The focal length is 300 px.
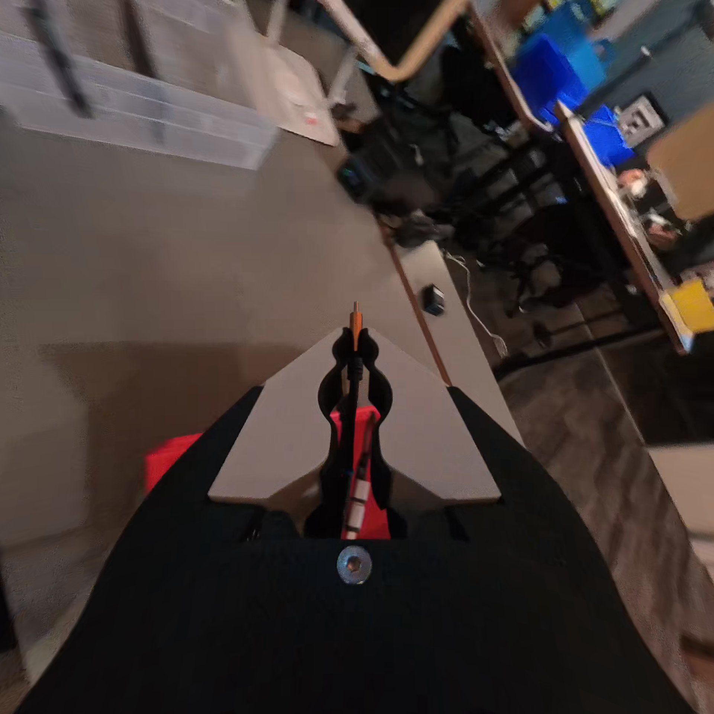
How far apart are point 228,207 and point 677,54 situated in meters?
4.067

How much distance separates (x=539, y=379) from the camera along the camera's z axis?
90.53 inches

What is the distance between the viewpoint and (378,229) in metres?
0.618

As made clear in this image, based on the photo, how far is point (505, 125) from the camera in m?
1.553

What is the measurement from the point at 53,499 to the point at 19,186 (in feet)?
1.016

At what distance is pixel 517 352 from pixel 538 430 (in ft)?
1.871

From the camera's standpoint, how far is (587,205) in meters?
1.359

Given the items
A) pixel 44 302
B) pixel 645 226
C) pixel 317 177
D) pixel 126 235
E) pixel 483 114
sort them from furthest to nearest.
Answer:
1. pixel 483 114
2. pixel 645 226
3. pixel 317 177
4. pixel 126 235
5. pixel 44 302

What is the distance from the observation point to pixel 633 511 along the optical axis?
8.183ft

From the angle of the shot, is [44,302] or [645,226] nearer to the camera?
[44,302]

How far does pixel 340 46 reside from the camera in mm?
751

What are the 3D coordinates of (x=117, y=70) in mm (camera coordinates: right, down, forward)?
(-234, -279, 292)

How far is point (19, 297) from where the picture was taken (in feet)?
0.914

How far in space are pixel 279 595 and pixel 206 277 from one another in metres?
0.407

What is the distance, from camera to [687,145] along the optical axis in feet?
3.584

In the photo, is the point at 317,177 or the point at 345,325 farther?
the point at 317,177

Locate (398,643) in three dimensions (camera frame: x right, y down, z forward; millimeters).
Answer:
(6, 40, 42)
